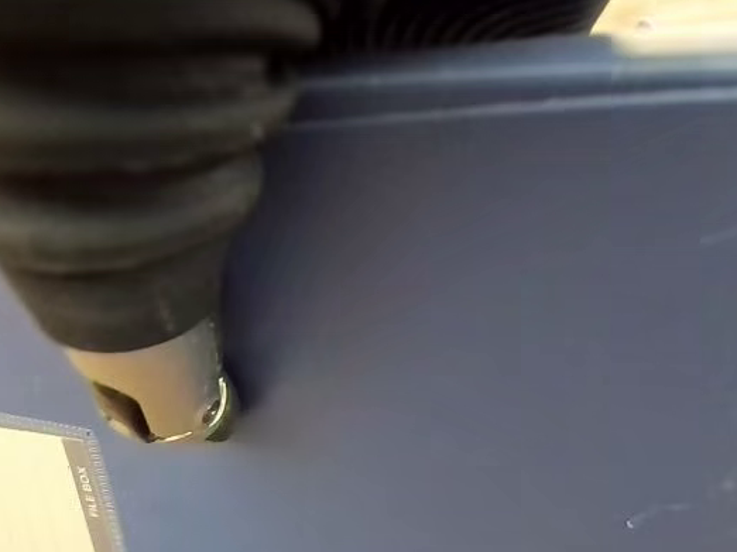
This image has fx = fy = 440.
> Tell me the distance from the viewpoint to the point at x=420, y=490. Tell me briefly.
Close to 0.099m.
> Which has more distance from the camera: the point at x=278, y=538 or the point at x=445, y=468? Tell me briefly.
The point at x=278, y=538 is the farther one.
> Now determine: the point at x=84, y=242 or the point at x=514, y=355, which is farther from the camera? Tell me briefly.
The point at x=514, y=355, by depth.
> How far away from the viewer does the point at x=497, y=103 sit? Tell me briefly.
Estimated at 0.072m.
> Work out how far the point at x=477, y=132 is from the camera's viewpoint. Tell me briefly.
Depth: 0.074m.
> Kindly provide the distance between the point at x=497, y=103 and the point at x=477, y=132. Tell me briefly.
Looks like 0.005m.
